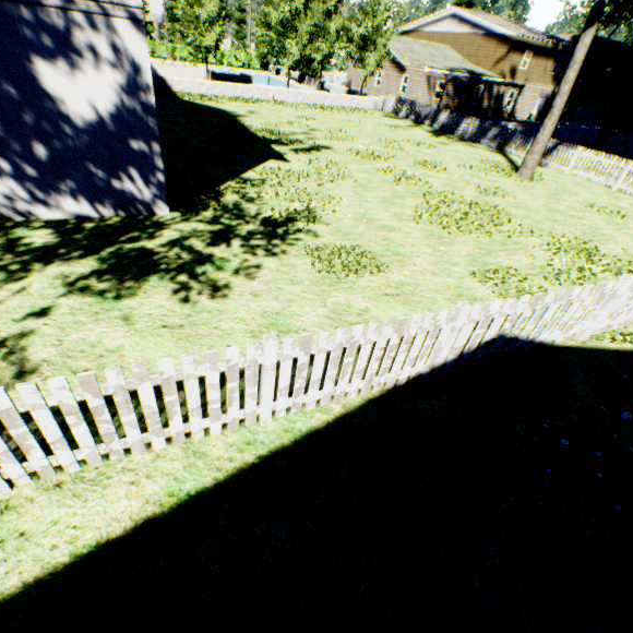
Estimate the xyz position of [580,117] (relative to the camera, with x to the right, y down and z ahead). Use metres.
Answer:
(35.87, -27.06, 49.89)

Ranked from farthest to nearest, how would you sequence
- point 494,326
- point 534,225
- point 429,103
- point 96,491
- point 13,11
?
1. point 429,103
2. point 534,225
3. point 13,11
4. point 494,326
5. point 96,491

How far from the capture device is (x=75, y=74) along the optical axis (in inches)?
251

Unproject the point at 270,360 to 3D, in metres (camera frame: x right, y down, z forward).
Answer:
(-0.47, 0.45, 3.45)

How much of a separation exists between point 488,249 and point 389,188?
188 inches

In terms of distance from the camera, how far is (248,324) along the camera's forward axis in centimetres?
551

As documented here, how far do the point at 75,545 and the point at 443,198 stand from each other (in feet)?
43.2

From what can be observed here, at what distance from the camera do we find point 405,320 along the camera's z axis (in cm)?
396

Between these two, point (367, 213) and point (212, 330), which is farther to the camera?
point (367, 213)

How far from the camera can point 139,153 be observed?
7.47 m

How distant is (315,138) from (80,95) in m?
13.5

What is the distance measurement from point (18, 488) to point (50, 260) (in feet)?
14.8

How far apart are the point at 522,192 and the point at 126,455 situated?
16523mm

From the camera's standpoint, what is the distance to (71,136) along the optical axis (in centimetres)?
685

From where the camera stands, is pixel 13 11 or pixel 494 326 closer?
pixel 494 326

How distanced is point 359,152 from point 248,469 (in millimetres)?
16298

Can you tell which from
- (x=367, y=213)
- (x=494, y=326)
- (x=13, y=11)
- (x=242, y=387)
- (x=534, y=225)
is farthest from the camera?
(x=534, y=225)

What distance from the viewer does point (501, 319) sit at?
4.83 meters

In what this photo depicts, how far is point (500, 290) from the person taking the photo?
7.42m

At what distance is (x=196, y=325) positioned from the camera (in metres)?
5.32

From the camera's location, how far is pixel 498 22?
4029cm

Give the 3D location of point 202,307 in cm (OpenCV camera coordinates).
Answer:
(-189, -14, 571)

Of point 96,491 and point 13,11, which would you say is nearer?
point 96,491
